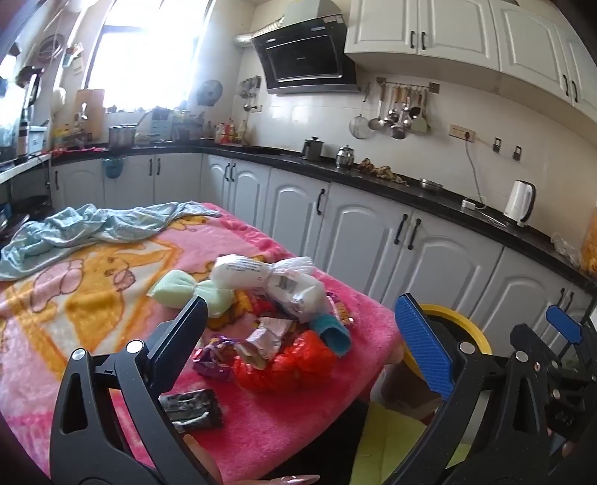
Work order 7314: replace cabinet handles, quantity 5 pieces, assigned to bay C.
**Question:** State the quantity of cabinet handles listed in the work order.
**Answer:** The work order lists 5 pieces.

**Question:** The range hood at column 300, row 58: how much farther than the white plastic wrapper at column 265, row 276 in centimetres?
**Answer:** 101.3

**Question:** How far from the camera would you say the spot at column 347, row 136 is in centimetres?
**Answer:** 147.8

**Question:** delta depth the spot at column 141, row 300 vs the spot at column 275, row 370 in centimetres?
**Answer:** 9.4

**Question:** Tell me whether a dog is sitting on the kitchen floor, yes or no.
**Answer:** No, there isn't one.

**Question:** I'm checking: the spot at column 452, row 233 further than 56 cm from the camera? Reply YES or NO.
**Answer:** YES

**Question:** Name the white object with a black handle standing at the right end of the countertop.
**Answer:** An electric kettle.

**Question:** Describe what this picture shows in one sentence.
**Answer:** A kitchen with pale cabinets and a dark countertop is seen behind a table draped in a pink patterned blanket, with a pile of crumpled wrappers and bags on it and gripper jaws in the foreground.

